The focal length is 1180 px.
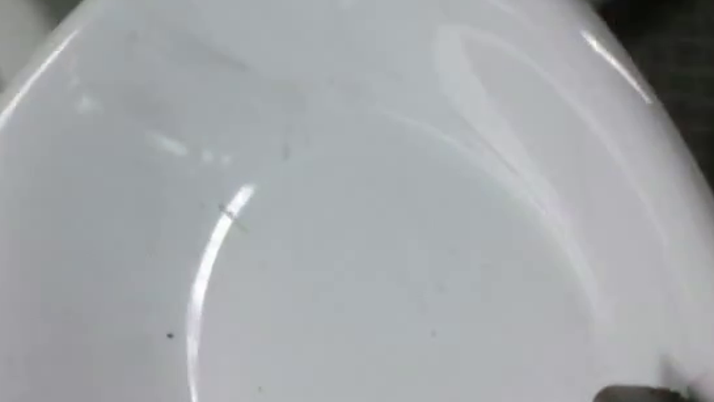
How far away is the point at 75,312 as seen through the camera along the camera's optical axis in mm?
172

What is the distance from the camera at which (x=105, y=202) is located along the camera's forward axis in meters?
0.168

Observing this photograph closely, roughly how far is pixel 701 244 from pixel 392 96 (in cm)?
4.8

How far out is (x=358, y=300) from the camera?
0.160m

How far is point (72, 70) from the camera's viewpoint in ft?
0.524

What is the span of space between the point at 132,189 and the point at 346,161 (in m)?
0.033

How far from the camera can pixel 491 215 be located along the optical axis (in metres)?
0.146

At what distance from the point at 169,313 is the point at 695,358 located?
0.277 ft

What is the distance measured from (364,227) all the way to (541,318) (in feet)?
0.086

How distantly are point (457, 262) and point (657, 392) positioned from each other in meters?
0.039

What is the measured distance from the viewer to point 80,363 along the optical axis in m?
0.173

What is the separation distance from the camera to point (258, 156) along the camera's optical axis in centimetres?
16.3

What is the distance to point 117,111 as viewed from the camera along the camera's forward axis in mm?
163

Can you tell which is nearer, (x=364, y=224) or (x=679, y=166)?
(x=679, y=166)

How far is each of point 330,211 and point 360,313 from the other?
0.56 inches

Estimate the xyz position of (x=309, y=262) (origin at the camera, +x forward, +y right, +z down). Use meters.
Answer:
(0.163, -0.006, 0.008)

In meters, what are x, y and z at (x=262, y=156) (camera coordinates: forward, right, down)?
(0.163, -0.013, -0.006)

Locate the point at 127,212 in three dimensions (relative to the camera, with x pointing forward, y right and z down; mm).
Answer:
(169, -33, 2)

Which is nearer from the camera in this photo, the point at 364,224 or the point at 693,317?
the point at 693,317

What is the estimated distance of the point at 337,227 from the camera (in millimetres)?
159
